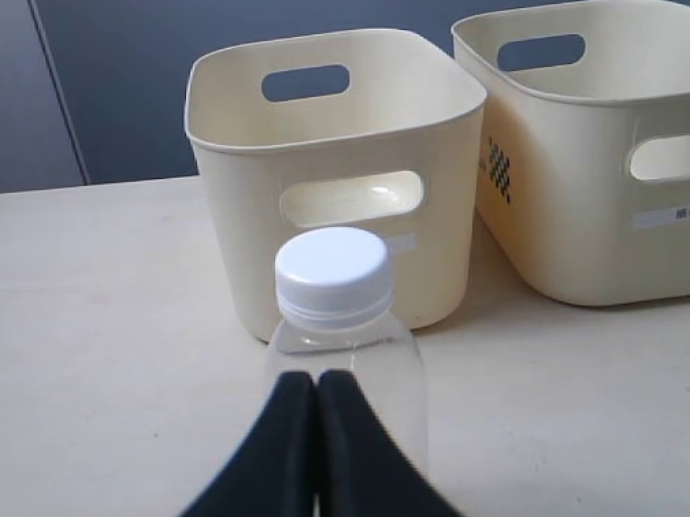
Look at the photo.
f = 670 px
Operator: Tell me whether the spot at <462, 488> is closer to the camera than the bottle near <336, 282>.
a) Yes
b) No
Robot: b
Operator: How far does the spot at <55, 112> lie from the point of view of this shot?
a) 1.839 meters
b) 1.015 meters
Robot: b
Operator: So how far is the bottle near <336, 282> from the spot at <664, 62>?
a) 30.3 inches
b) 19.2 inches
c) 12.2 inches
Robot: b
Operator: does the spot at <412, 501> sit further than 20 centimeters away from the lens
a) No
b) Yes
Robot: a
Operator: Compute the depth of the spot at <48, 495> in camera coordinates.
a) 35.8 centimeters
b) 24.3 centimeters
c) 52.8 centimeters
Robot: a
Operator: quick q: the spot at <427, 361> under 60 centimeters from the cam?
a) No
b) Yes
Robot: b
